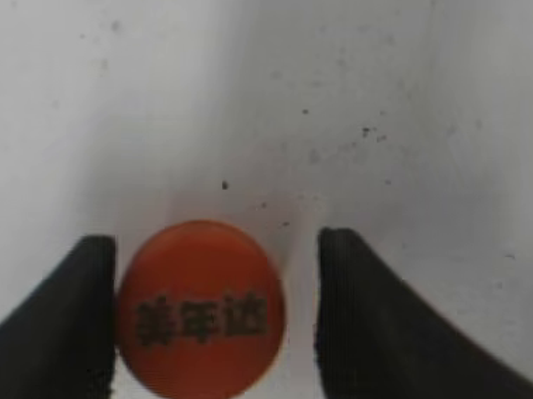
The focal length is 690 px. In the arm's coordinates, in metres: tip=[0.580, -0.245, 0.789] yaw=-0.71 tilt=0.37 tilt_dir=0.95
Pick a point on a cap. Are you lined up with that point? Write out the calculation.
Cap: at (201, 312)
Spot straight below the gripper: (218, 286)
Error right in the image ≈ -0.002 m
Error up in the image ≈ -0.001 m
Image right, in the arm's axes = (cos(yaw), sin(yaw)) = (cos(-0.71), sin(-0.71)) = (0.758, -0.652)
Image up, in the arm's axes = (-sin(yaw), cos(yaw)) = (0.652, 0.758)
Move = error right · image right + error up · image up = -0.002 · (0.758, -0.652) + (-0.001) · (0.652, 0.758) = (-0.002, 0.001) m
Target = tip + move = (0.580, -0.245) + (-0.002, 0.001) = (0.578, -0.244) m
Distance to move = √((-0.002)² + 0.001²) = 0.002 m
Lined up (within 0.02 m)? 0.002 < 0.02, so yes
